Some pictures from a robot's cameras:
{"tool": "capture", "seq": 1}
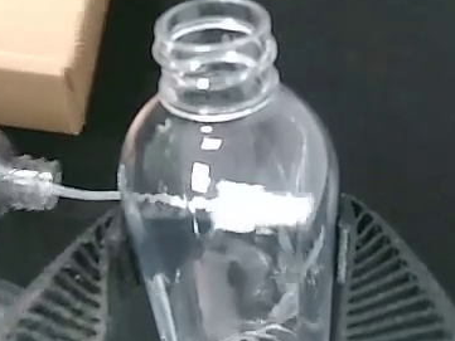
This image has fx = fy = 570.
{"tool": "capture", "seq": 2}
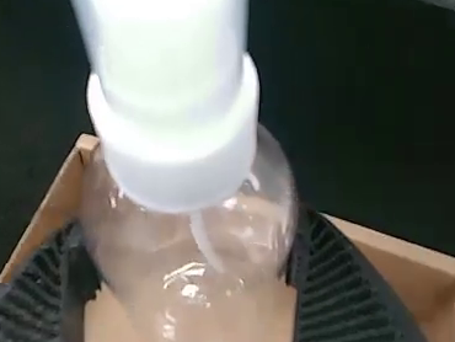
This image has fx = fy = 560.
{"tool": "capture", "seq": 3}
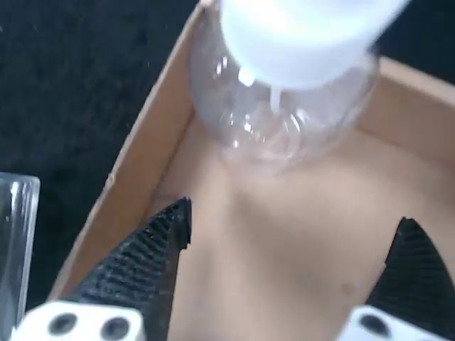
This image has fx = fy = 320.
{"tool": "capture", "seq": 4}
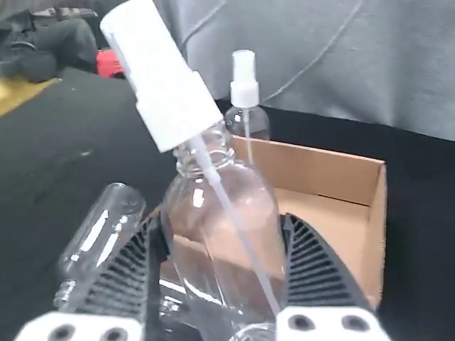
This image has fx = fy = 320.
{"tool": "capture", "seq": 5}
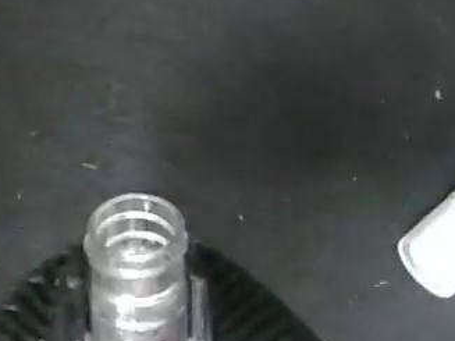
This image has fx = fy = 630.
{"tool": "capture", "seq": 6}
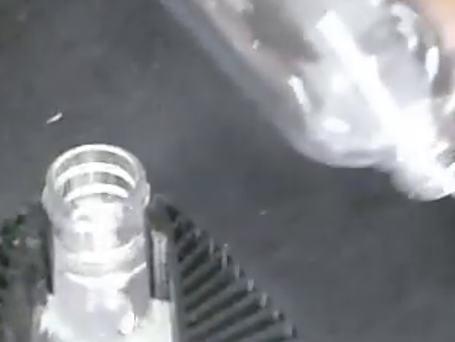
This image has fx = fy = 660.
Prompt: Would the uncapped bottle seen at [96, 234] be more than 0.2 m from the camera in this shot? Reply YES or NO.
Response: NO

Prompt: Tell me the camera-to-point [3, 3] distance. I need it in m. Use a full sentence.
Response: From where the picture was taken, point [3, 3] is about 0.155 m away.

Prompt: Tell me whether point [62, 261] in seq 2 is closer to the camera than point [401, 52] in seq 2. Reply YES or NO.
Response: YES

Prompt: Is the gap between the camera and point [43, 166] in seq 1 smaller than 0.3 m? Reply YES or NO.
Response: YES

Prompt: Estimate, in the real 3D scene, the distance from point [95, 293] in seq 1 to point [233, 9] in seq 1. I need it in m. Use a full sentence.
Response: Measured point to point, point [95, 293] in seq 1 and point [233, 9] in seq 1 are 0.060 m apart.

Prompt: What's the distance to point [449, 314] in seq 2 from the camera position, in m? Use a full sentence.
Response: Looking through the camera, point [449, 314] in seq 2 is about 0.212 m away.

